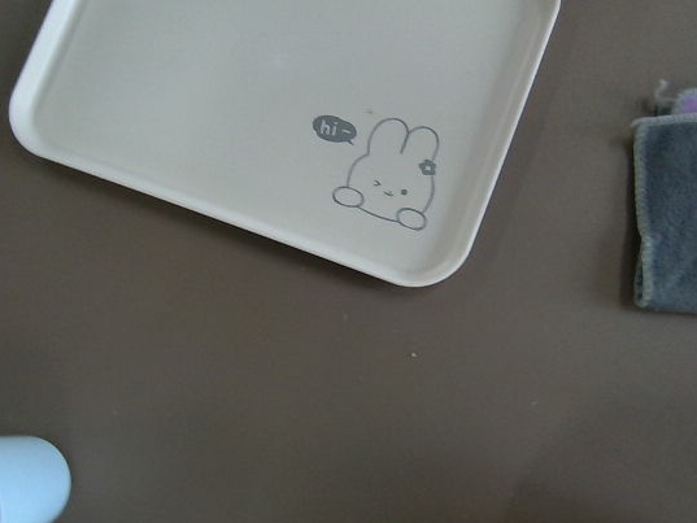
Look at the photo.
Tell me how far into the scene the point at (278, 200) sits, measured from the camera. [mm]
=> Its depth is about 371 mm.
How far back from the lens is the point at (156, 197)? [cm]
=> Depth: 38 cm.
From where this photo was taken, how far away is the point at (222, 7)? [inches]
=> Close to 15 in.
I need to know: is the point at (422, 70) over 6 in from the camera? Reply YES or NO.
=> YES.
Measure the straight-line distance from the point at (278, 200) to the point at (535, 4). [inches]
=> Straight line: 8 in.
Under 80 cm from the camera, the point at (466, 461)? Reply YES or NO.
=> YES.
